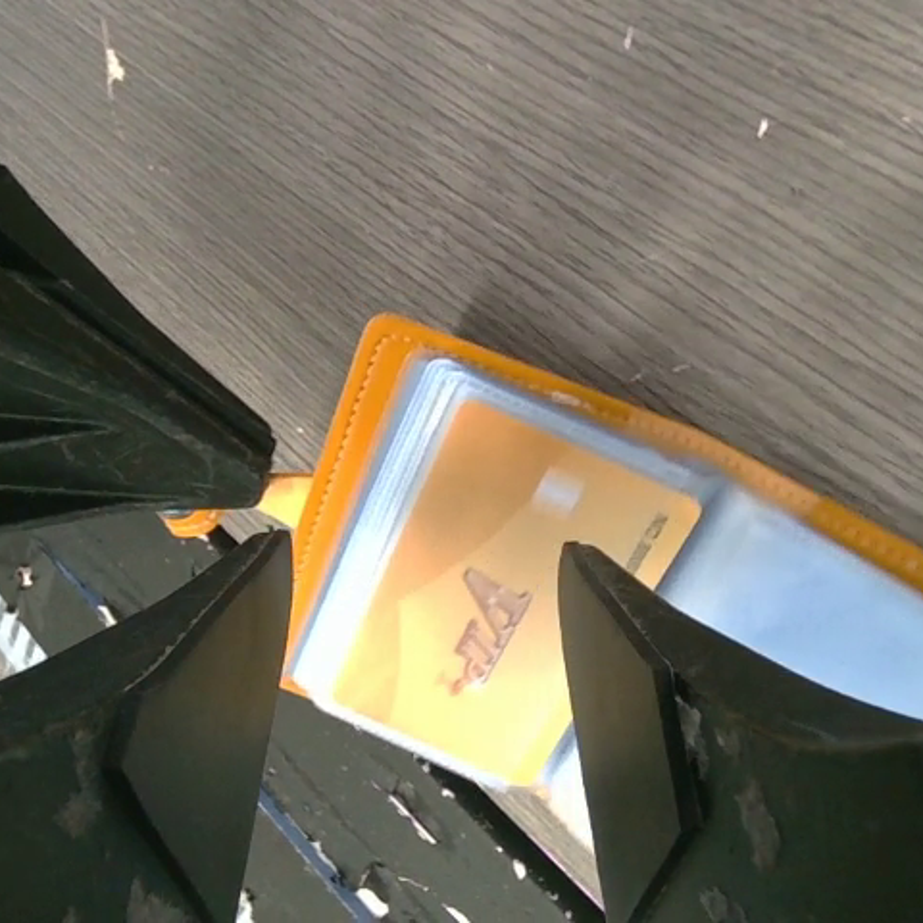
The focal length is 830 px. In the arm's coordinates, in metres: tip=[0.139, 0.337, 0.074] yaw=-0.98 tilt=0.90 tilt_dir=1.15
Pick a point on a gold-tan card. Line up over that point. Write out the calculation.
Gold-tan card: at (518, 558)
Spot straight below the gripper: (500, 526)
Offset right in the image ≈ 0.002 m
Offset up in the image ≈ -0.007 m
Image right, in the arm's axes = (cos(yaw), sin(yaw)) = (cos(-0.98), sin(-0.98)) = (0.557, -0.830)
Image up, in the arm's axes = (-sin(yaw), cos(yaw)) = (0.830, 0.557)
Move = offset right × image right + offset up × image up = 0.002 × (0.557, -0.830) + (-0.007) × (0.830, 0.557) = (-0.005, -0.006) m
New position = tip + move = (0.139, 0.337) + (-0.005, -0.006) = (0.134, 0.331) m
Length of the move = √((-0.005)² + (-0.006)²) = 0.008 m
Lined up to begin with (within 0.02 m)? 0.008 < 0.02, so yes
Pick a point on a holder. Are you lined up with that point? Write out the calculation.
Holder: at (354, 412)
Spot straight below the gripper: (500, 526)
Offset right in the image ≈ -0.029 m
Offset up in the image ≈ 0.023 m
Image right, in the arm's axes = (cos(yaw), sin(yaw)) = (cos(-0.98), sin(-0.98)) = (0.557, -0.830)
Image up, in the arm's axes = (-sin(yaw), cos(yaw)) = (0.830, 0.557)
Move = offset right × image right + offset up × image up = -0.029 × (0.557, -0.830) + 0.023 × (0.830, 0.557) = (0.003, 0.037) m
New position = tip + move = (0.139, 0.337) + (0.003, 0.037) = (0.142, 0.374) m
Length of the move = √(0.003² + 0.037²) = 0.037 m
Lined up (within 0.02 m)? 0.037 ≥ 0.02, so no
